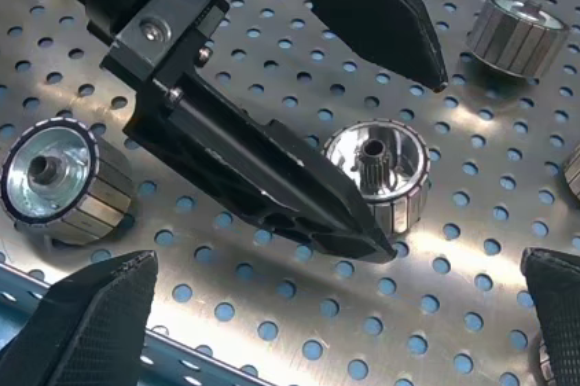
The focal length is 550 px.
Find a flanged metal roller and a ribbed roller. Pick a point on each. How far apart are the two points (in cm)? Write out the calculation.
Flanged metal roller: at (68, 188), depth ≈ 17.1 cm
Ribbed roller: at (516, 37), depth ≈ 22.9 cm
Difference in the image plane ≈ 18.0 cm
Depth difference = 22.9 − 17.1 = 5.8 cm
Distance = √(difference in the image plane² + depth difference²) = √(18.0² + 5.8²) = 18.9 cm
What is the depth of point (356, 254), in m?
0.158
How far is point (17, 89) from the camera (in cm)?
22.4
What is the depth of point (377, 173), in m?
0.185
